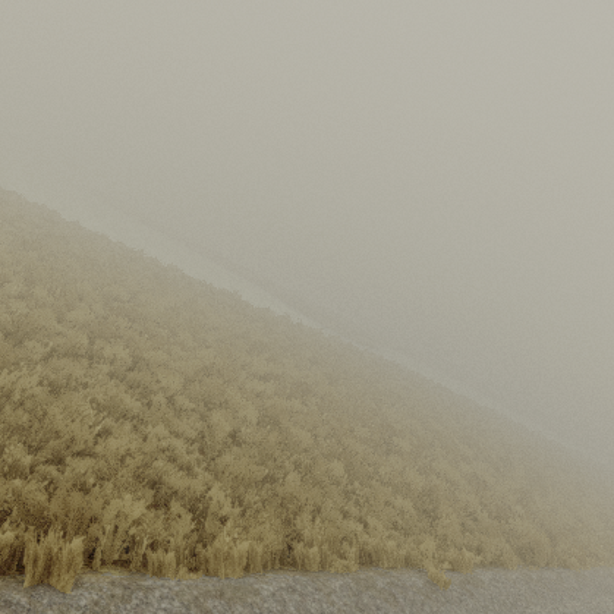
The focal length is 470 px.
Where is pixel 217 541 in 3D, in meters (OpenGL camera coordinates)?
(-1.06, -2.78, -5.85)

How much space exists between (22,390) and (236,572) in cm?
464

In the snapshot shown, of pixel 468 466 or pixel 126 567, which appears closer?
pixel 126 567

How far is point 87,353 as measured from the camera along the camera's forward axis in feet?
34.3

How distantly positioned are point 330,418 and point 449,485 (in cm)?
389

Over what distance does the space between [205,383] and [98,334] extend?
281 centimetres

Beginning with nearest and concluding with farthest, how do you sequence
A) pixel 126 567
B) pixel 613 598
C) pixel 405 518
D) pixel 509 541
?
pixel 126 567
pixel 405 518
pixel 613 598
pixel 509 541

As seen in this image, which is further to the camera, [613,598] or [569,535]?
[569,535]

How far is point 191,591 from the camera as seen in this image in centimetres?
494

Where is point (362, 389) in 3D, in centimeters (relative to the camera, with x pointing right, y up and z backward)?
(255, -364, -2140)

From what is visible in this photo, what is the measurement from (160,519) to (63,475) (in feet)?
4.57

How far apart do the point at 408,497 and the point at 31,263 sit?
39.2 feet

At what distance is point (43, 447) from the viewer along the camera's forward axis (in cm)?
670

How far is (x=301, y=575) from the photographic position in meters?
6.28

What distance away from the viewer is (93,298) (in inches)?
546

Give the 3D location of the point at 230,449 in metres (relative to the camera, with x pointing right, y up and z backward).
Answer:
(-1.40, -2.62, -9.01)

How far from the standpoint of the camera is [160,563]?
527cm

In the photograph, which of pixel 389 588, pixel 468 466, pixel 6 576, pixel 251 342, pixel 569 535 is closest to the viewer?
pixel 6 576

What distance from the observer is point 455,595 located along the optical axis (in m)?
7.47

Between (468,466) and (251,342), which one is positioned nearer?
(468,466)

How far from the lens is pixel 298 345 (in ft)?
77.9

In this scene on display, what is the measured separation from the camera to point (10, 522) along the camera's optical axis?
538 cm

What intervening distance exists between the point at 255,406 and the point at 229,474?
3.78m
